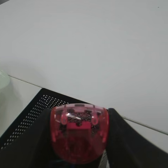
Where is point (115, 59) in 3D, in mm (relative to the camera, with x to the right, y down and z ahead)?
(68, -51, 367)

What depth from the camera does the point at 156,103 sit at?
0.277 meters

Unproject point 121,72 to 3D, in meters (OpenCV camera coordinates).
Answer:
(0.072, -0.022, 0.335)

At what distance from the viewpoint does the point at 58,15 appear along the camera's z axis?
55.8cm

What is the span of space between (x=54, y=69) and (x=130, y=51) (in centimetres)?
17.5

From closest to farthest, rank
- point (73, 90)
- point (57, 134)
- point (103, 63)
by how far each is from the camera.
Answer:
point (57, 134), point (73, 90), point (103, 63)

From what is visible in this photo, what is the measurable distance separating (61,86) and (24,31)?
270 mm

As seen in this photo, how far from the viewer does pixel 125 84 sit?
0.313m

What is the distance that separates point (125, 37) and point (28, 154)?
0.408m

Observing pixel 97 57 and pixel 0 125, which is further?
pixel 97 57

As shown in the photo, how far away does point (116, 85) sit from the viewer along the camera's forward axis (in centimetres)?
31.2

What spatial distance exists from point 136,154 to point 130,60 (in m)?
0.312

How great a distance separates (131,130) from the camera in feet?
0.290

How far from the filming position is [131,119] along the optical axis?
10.21 inches

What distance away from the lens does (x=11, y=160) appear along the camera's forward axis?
64 millimetres

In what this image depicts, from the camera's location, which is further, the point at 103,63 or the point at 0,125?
the point at 103,63

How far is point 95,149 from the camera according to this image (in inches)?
3.89

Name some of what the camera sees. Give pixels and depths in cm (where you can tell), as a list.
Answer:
- red translucent pencil sharpener (79, 134): 9.8 cm
- black mesh pen holder (27, 122)
